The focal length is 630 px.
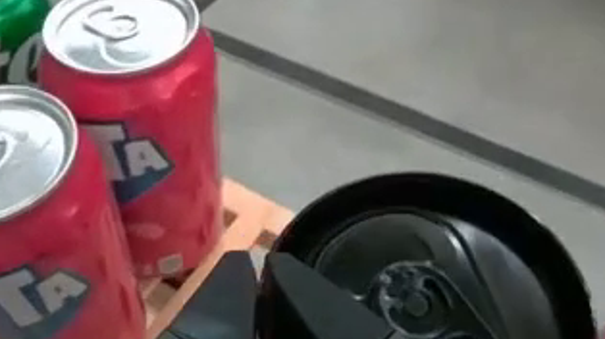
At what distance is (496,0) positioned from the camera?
218.2 cm

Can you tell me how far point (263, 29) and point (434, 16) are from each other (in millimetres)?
559

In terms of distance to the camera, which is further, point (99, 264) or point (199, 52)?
point (199, 52)

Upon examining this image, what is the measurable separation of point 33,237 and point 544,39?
210.5 cm

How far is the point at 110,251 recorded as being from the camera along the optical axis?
197 millimetres

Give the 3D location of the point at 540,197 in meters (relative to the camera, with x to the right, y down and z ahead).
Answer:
(0.583, 0.070, 1.663)

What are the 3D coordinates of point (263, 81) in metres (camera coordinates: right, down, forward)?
(-0.126, -0.265, 1.900)

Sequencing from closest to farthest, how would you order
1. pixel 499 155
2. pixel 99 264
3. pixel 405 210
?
pixel 405 210, pixel 99 264, pixel 499 155

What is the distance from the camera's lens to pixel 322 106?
1837 millimetres

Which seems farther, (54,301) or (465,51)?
(465,51)

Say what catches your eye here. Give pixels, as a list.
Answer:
- black-topped can [436, 289]

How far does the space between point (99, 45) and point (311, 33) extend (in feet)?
6.20

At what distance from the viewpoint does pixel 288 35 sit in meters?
2.04

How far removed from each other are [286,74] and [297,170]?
1.255ft

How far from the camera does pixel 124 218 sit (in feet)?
0.78

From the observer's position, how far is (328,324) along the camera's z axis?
0.255 ft

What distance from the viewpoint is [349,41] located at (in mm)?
2035

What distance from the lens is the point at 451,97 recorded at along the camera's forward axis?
188.6 cm
